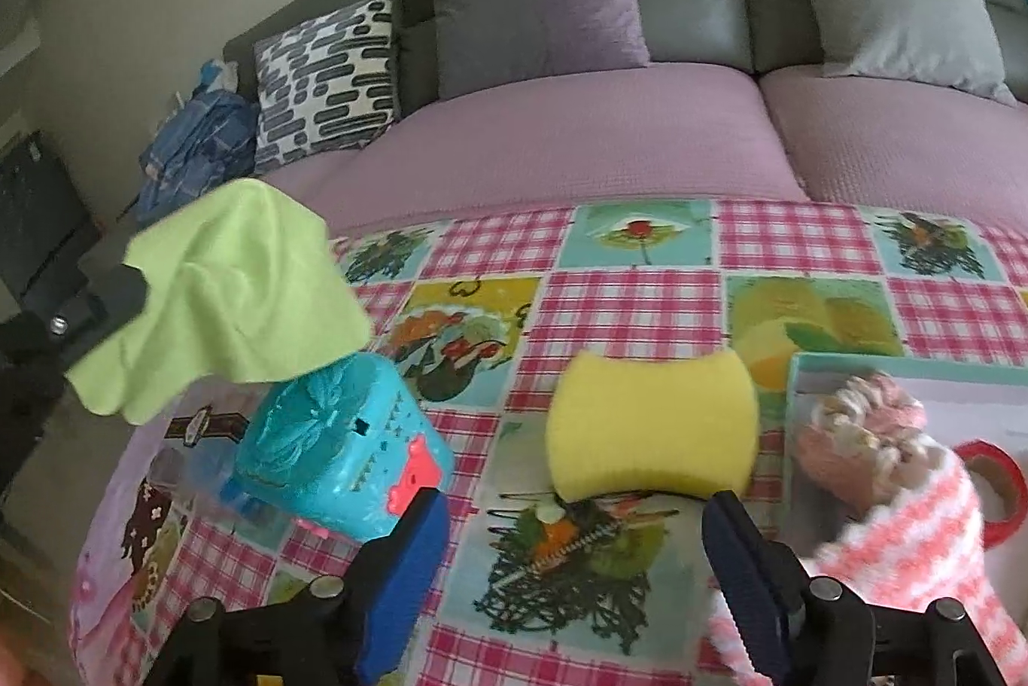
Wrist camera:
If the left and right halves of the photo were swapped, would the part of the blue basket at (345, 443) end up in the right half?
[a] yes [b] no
[a] yes
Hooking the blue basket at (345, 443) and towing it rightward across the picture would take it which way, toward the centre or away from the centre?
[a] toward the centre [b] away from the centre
[a] toward the centre
